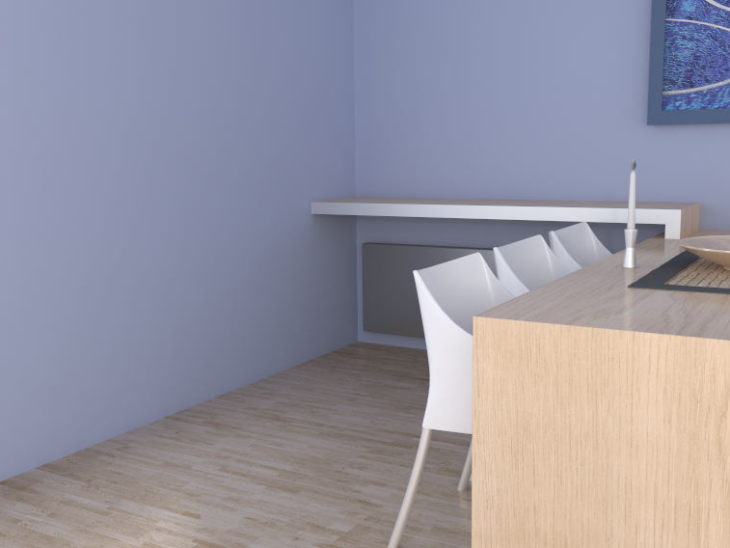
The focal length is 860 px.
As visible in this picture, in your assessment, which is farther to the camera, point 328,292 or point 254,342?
point 328,292

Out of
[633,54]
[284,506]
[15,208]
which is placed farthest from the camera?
[633,54]

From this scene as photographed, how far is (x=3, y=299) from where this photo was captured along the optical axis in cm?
287

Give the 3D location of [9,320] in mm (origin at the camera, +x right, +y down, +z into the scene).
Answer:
(-1226, 161, 2897)

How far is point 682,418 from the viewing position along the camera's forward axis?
72.0 inches

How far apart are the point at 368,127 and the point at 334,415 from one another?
1.83 meters

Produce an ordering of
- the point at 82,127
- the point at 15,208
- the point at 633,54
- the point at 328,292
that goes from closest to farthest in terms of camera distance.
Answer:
the point at 15,208, the point at 82,127, the point at 633,54, the point at 328,292

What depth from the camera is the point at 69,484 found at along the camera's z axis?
2874mm

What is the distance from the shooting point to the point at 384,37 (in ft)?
15.2

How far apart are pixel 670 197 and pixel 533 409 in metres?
2.37

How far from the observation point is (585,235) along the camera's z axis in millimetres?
3629

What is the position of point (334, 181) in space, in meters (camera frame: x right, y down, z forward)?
(-0.17, -0.50, 4.66)

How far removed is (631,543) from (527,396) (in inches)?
15.4

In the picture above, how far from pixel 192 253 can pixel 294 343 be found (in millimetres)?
941

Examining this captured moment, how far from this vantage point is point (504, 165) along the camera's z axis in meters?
4.40

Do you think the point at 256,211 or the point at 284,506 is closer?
the point at 284,506

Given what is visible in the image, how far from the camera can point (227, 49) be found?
3815mm

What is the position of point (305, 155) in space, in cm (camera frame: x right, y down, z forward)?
(-31, -61, 440)

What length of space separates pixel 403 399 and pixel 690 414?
6.85 ft

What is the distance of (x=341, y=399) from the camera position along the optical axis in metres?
3.83

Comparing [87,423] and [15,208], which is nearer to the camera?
[15,208]

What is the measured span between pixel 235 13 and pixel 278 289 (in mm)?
1327

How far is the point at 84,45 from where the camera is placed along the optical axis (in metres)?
3.11
